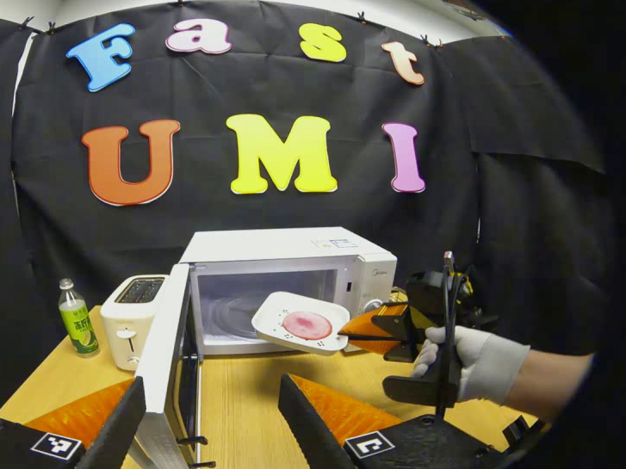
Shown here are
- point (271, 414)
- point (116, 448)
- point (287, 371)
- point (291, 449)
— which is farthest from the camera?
point (287, 371)

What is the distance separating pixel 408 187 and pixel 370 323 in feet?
2.52

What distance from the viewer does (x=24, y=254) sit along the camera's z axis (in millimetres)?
474

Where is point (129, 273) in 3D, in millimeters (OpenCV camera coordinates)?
(-534, 125, 670)

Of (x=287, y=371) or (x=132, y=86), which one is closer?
(x=287, y=371)

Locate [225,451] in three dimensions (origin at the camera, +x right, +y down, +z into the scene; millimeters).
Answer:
(-89, 345, 259)

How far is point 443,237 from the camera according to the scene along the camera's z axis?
3.442 feet

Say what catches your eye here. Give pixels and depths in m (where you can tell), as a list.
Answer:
- green bottle [77,319]: 0.358 m
- white microwave [290,249]: 0.528 m
- white toaster [131,317]: 0.364 m
- white plate [299,322]

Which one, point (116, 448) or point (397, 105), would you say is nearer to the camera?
point (116, 448)

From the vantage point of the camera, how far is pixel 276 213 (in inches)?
33.42

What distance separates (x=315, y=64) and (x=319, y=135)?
0.33m

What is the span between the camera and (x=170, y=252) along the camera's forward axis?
719 mm

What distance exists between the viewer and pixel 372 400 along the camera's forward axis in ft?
1.34

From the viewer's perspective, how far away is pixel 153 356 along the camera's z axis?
177mm

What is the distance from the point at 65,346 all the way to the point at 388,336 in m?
0.67

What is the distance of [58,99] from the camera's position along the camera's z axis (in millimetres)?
486

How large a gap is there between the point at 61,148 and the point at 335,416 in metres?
0.94

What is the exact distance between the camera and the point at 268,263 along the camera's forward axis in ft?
1.51
